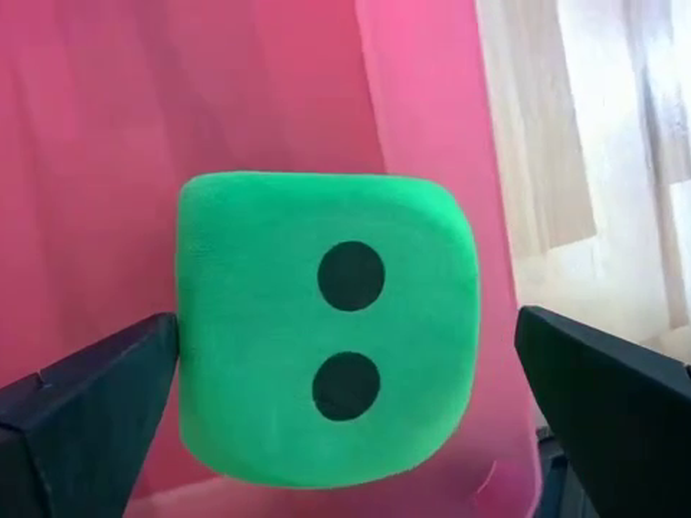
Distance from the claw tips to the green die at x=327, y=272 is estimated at 0.7 inches.
